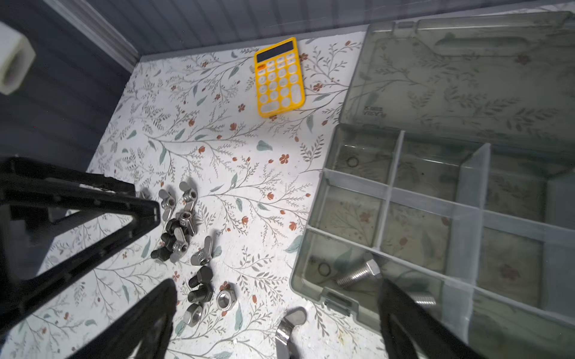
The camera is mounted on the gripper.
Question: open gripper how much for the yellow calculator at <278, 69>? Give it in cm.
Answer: about 8.6 cm

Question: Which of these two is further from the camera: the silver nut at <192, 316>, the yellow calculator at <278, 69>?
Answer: the yellow calculator

